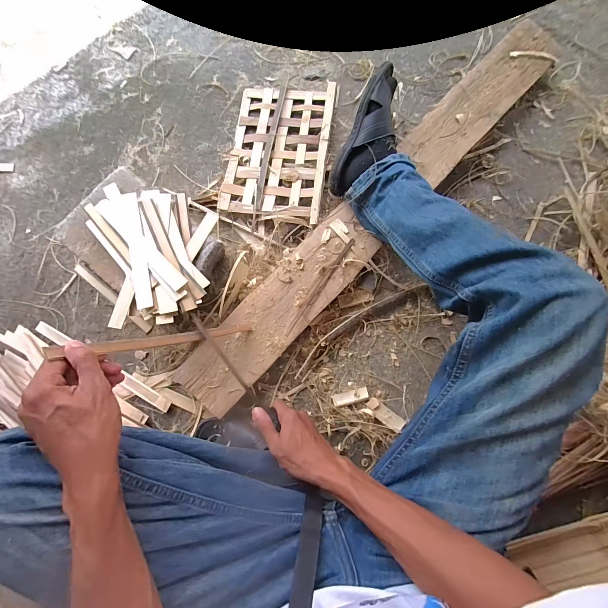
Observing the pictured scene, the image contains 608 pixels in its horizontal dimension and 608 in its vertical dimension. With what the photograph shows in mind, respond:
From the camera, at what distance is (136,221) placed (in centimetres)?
57.2

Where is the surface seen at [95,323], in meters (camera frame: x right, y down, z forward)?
(-0.449, 0.041, 0.678)

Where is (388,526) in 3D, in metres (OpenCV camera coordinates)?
(0.090, 0.236, 0.333)

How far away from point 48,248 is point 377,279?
0.733 meters

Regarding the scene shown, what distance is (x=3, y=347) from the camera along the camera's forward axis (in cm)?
65.4

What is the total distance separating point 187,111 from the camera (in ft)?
2.563

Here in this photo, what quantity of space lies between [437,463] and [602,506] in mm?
433

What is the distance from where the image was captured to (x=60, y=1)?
85.0cm

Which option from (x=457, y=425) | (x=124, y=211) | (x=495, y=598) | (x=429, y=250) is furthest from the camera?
(x=124, y=211)

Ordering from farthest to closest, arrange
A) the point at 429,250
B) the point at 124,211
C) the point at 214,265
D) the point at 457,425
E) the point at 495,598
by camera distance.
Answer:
the point at 214,265
the point at 124,211
the point at 429,250
the point at 457,425
the point at 495,598

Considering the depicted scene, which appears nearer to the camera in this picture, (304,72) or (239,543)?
(239,543)

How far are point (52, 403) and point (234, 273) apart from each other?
406 mm

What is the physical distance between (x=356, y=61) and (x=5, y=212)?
3.007ft

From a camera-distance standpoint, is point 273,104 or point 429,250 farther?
point 273,104

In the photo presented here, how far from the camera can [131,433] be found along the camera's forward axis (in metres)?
0.399

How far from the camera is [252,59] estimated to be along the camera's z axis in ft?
2.649

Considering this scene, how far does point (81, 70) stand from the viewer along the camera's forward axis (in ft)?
2.679

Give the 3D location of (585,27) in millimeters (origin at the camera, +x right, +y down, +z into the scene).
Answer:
(680, -668, 763)

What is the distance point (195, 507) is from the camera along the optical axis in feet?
1.116

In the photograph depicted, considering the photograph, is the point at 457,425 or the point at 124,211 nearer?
the point at 457,425

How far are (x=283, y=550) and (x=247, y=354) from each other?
321 mm

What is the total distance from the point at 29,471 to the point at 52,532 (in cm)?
5.7

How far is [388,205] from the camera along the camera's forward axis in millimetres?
562
